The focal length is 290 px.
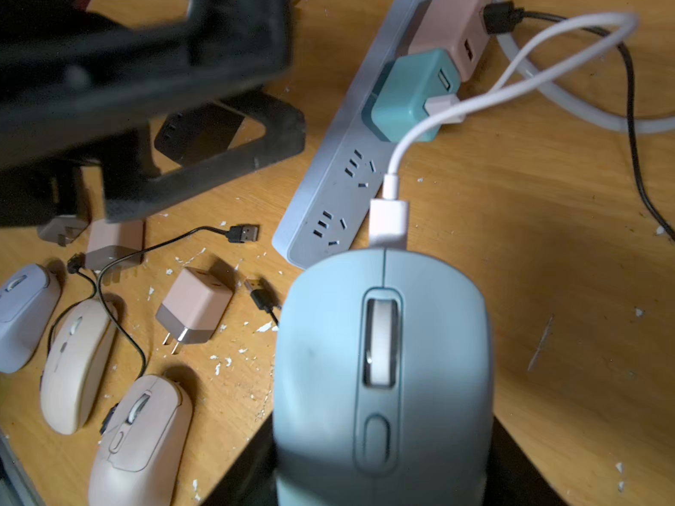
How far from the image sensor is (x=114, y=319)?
27.1 cm

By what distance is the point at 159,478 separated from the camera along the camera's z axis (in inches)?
8.76

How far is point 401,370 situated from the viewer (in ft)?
0.212

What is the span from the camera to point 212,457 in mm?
228

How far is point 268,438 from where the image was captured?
81 mm

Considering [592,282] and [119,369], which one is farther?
[119,369]

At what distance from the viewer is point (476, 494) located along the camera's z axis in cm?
6.2

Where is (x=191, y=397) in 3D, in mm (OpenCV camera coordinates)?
(-116, 109, 248)

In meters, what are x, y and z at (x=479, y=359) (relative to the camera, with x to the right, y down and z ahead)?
(0.033, 0.023, 0.064)

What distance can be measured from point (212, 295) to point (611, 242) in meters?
0.265

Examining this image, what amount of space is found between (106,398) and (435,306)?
34.3cm

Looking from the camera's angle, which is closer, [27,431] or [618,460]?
[618,460]

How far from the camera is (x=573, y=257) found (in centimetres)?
15.1

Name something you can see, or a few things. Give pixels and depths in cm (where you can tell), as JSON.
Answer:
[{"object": "blue wireless mouse", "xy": [382, 375], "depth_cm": 6.5}, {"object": "white cable", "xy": [391, 181]}, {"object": "white plug", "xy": [389, 220], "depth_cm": 8.8}, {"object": "teal charger", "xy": [406, 96], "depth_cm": 15.5}, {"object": "worktop", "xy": [576, 264], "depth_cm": 14.9}, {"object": "power strip", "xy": [330, 184], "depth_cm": 18.1}]

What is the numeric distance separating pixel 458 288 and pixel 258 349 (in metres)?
0.195

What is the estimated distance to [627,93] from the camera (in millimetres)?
152

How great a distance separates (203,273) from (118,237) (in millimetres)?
104
